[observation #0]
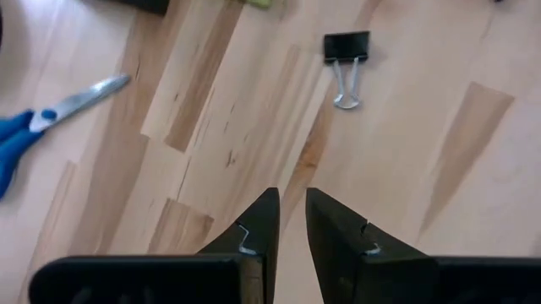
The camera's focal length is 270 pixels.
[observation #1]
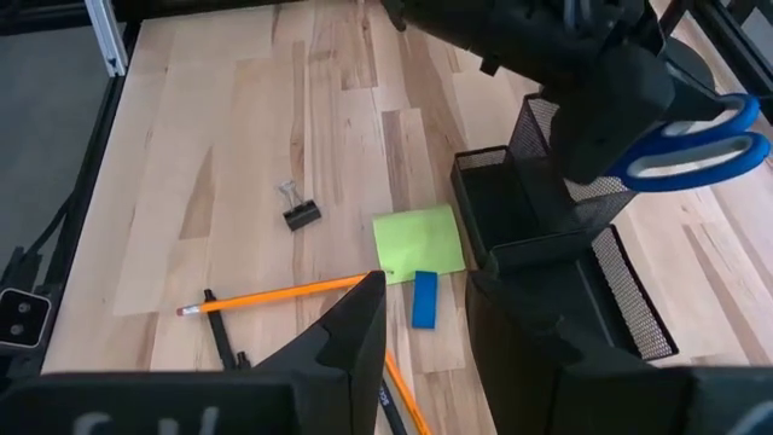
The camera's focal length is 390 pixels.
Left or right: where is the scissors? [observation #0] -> left
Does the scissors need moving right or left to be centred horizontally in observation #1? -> left
